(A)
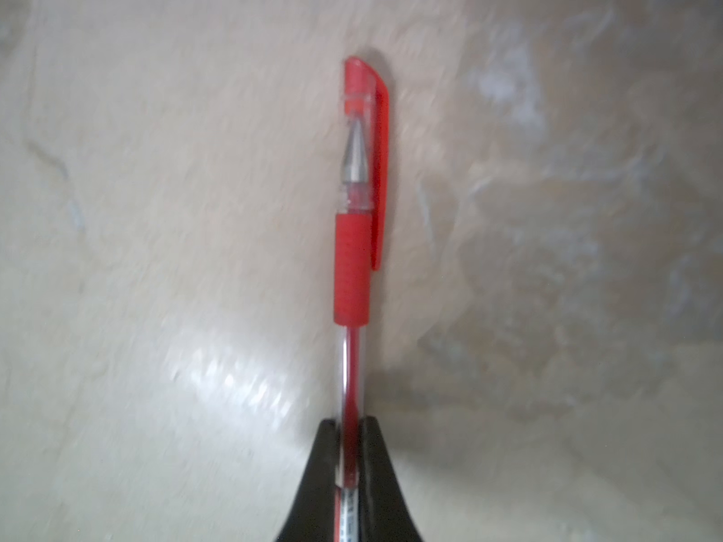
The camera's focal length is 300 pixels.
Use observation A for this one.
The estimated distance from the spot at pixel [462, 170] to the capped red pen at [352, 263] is 4.0 centimetres.
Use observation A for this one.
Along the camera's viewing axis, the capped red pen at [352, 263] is 8.8 centimetres out.
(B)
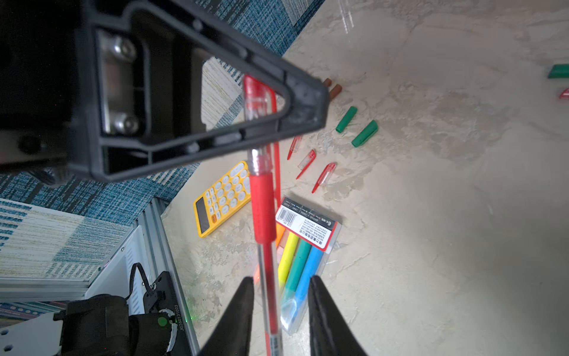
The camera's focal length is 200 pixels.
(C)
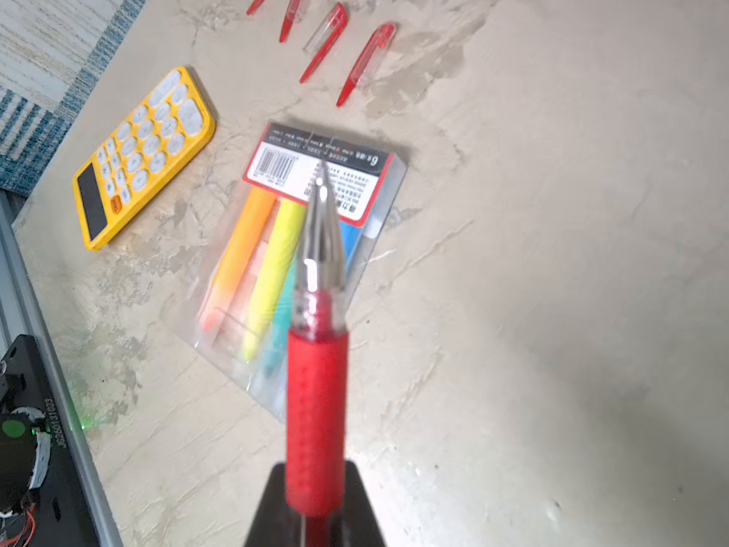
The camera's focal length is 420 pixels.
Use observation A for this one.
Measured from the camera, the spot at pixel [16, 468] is 11.5 centimetres away.
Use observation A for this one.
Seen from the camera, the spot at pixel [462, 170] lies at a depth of 8.8 centimetres.
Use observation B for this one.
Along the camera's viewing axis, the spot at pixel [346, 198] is 27.4 centimetres out.
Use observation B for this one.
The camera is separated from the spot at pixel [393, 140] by 27.2 centimetres.
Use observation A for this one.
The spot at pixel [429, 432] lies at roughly 10.0 centimetres from the camera.
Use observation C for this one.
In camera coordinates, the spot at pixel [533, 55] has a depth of 20.8 centimetres.
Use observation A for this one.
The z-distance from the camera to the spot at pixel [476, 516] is 10.3 centimetres.
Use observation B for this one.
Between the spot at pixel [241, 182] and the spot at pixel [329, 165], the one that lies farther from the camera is the spot at pixel [241, 182].
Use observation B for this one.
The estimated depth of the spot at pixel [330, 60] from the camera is 39.5 centimetres.
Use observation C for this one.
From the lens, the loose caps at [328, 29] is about 26.5 centimetres away.
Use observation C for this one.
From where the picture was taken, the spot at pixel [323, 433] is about 7.0 centimetres away.
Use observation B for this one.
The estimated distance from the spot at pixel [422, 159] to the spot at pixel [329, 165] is 11.6 centimetres.
